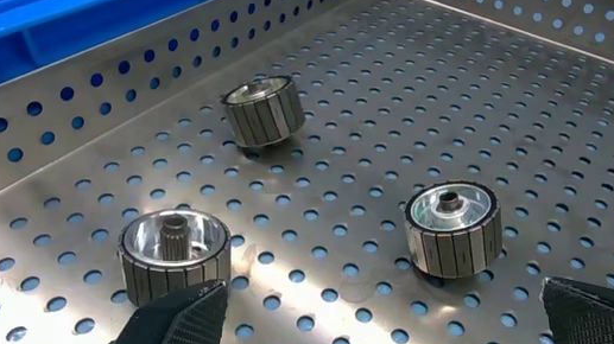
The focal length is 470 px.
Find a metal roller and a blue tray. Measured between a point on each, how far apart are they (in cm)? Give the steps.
Metal roller: at (173, 249), depth ≈ 17.0 cm
Blue tray: at (68, 4), depth ≈ 20.2 cm
Offset across the image ≈ 12.1 cm
Depth offset = 20.2 - 17.0 = 3.2 cm
Total distance = √(offset across the image² + depth offset²) = √(12.1² + 3.2²) = 12.5 cm
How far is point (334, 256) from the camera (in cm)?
20.5
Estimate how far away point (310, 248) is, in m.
0.208
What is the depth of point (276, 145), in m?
0.254
